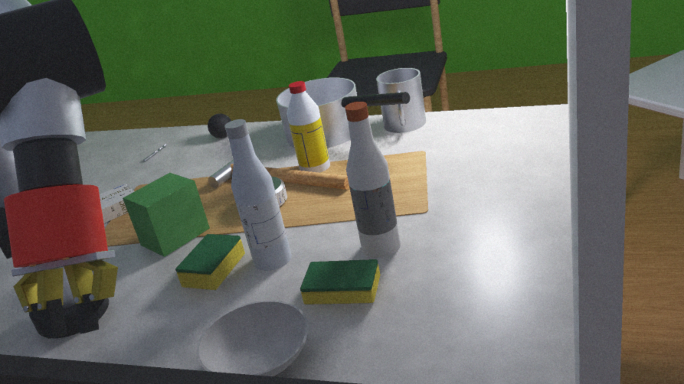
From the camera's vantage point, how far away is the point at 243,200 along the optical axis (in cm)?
94.1

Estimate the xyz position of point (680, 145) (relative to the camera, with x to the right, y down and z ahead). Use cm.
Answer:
(128.0, -17.5, 248.1)

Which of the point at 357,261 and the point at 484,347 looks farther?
the point at 357,261

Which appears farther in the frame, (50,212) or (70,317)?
(70,317)

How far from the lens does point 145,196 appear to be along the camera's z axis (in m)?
1.07

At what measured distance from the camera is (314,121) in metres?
1.21

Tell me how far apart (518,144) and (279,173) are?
0.45m

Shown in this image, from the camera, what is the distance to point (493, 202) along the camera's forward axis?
105.3 cm

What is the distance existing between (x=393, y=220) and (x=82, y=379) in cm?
55.5

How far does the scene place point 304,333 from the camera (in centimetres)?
80.8

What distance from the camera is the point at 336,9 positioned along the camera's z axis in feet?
8.27

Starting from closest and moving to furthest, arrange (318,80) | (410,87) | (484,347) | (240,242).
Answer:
(484,347) < (240,242) < (410,87) < (318,80)

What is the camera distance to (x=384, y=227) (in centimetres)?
95.1

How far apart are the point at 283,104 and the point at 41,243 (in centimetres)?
96.2

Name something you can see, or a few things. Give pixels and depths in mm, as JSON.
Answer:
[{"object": "bottle", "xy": [306, 130], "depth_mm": 1212}, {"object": "hammer", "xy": [286, 177], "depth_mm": 1225}, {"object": "ball", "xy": [218, 125], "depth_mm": 1471}, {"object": "sponge", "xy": [341, 282], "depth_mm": 889}]

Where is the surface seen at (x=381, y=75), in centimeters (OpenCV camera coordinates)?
(8.1, -24.3, 136.7)

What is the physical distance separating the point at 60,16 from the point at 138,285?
0.59 meters

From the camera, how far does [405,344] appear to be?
2.628 feet
